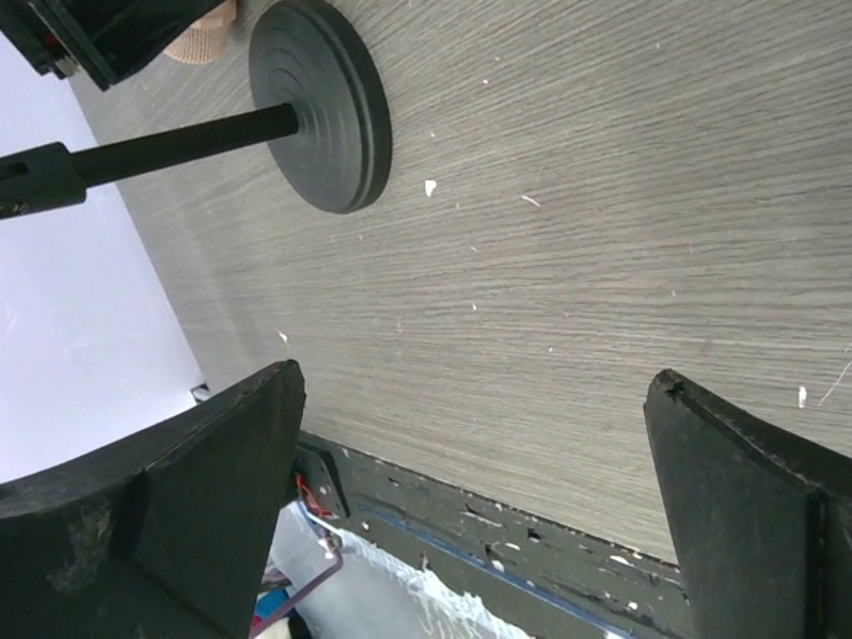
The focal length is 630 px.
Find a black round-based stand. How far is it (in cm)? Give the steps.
Pixel: (309, 60)
Endpoints: (285, 0), (358, 210)
Apparent size = sqrt((358 - 285)^2 + (210 - 0)^2) = 222 px
Actual size ≈ 10.8 cm
Depth = focal length * actual size / apparent size = 630 * 10.8 / 222 = 30.6 cm
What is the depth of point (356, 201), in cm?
33.5
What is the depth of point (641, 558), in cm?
30.1
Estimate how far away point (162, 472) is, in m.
0.08
